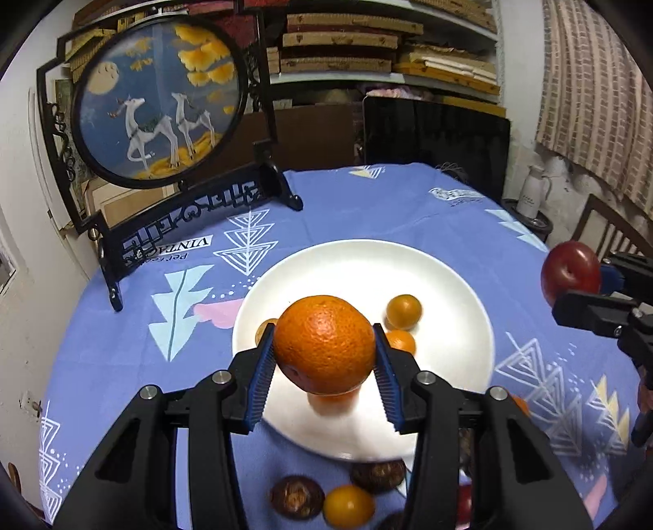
Which direction of camera yaw, right or left, would bring the black carved stand at column 127, row 244 closer to the middle of the image? -> Left.
Pushing it toward the image centre, which direction does the black carved stand at column 127, row 244 go: right or left? -> Right.
